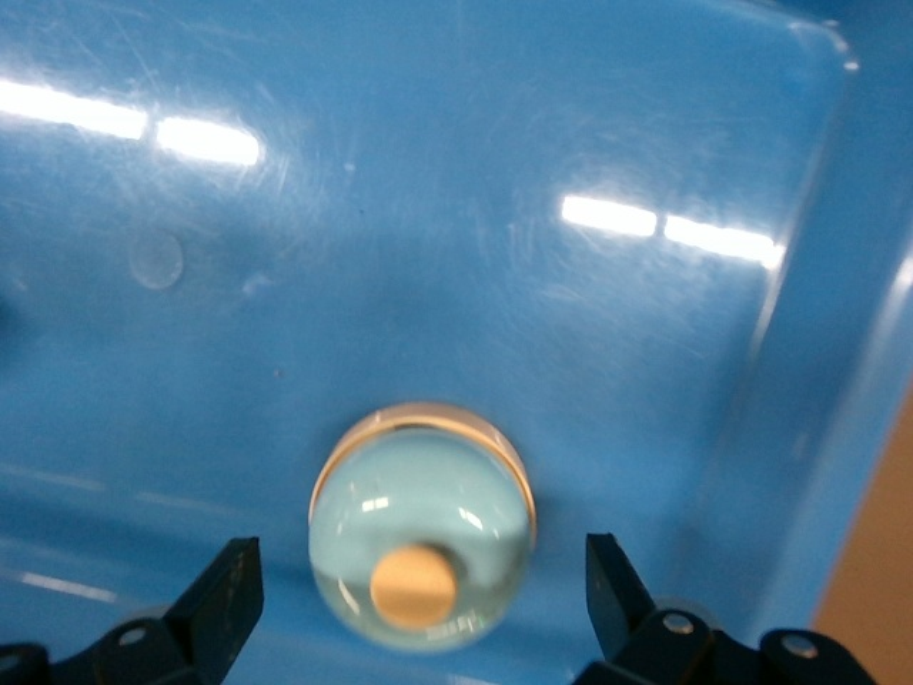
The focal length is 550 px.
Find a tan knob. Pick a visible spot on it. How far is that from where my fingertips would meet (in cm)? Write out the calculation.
Where the fingertips would meet: pixel (423, 545), depth: about 16.4 cm
Tan knob: pixel (414, 581), depth: about 12.4 cm
Ahead = object depth - fingertip depth = 12.4 - 16.4 = -4.0 cm
Right of the fingertips: about 0.1 cm
Down from the fingertips: about -0.6 cm
Straight-line distance = sqrt(ahead^2 + right^2 + down^2) = sqrt((-4.0)^2 + 0.1^2 + (-0.6)^2) = 4.0 cm
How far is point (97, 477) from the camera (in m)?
0.167
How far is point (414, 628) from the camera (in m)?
0.127
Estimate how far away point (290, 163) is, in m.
0.151
